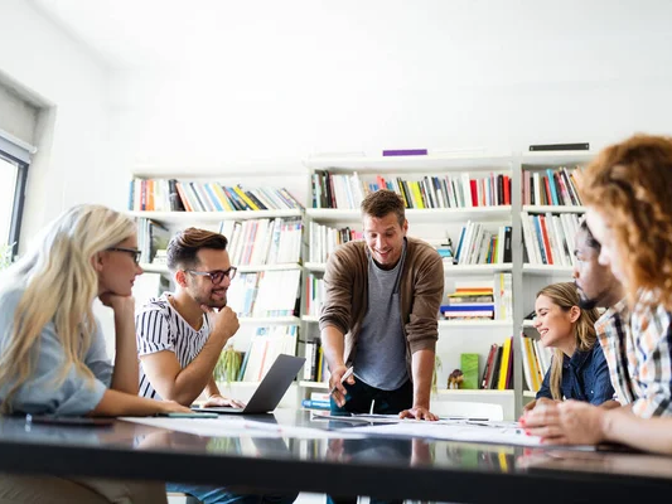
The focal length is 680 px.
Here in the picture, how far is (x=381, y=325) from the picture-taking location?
2626 millimetres

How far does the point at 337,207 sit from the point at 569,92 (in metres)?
1.67

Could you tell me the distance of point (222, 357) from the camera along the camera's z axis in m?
4.21

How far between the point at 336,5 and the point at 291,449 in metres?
3.63

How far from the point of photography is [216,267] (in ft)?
7.52

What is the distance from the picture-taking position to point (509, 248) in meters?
4.03

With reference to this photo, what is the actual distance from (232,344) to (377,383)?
77.6 inches

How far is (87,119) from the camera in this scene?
4743 millimetres

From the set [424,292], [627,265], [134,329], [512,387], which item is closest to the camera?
[627,265]

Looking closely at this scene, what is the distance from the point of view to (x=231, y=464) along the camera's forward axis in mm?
670

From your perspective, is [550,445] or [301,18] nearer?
[550,445]

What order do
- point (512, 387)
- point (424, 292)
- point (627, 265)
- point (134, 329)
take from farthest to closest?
point (512, 387)
point (424, 292)
point (134, 329)
point (627, 265)

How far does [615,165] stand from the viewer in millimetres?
934

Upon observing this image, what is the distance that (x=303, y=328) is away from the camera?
422 cm

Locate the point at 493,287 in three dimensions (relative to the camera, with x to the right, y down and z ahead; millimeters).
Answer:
(931, 212, 4053)

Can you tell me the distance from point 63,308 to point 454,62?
12.4 feet

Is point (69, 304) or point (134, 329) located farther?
point (134, 329)

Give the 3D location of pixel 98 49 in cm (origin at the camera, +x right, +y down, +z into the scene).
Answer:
(-163, -139, 469)

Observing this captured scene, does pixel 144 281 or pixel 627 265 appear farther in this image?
pixel 144 281

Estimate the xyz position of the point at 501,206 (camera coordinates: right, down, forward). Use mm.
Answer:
(982, -274, 4081)

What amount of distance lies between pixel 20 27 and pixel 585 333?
358cm

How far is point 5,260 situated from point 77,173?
3.04ft

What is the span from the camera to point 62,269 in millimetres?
1290
